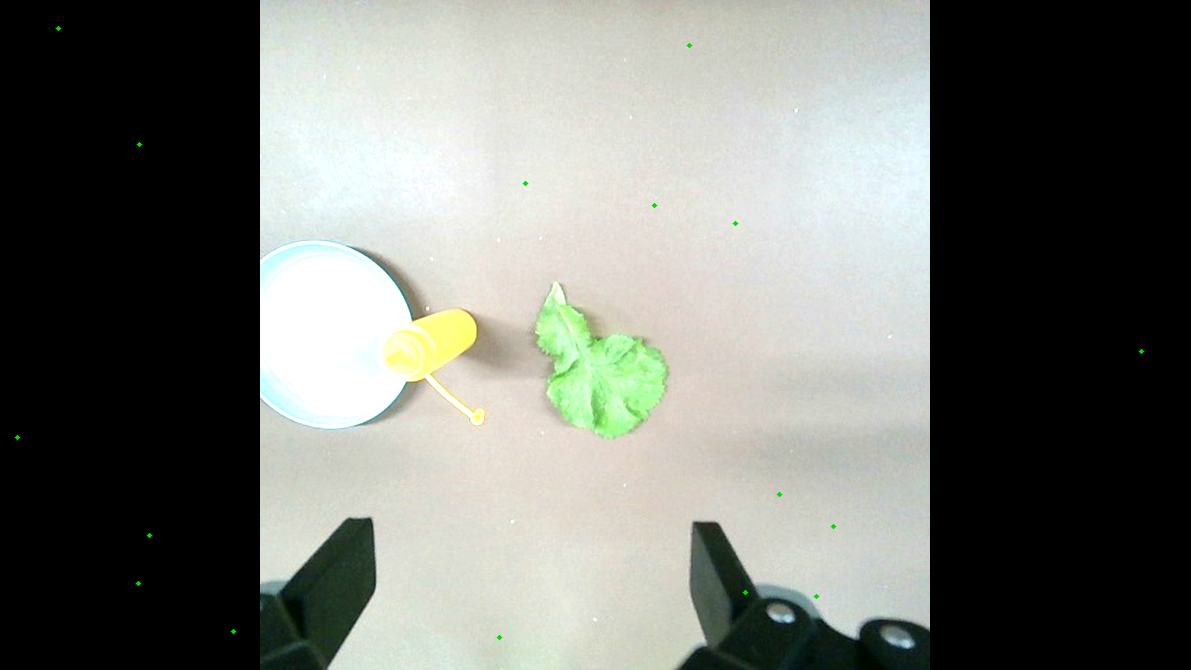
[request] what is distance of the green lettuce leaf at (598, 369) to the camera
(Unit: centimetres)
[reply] 56.2
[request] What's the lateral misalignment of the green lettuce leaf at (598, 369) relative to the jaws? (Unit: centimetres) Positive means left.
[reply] -4.0
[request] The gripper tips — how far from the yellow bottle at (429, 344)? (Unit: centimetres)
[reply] 30.0
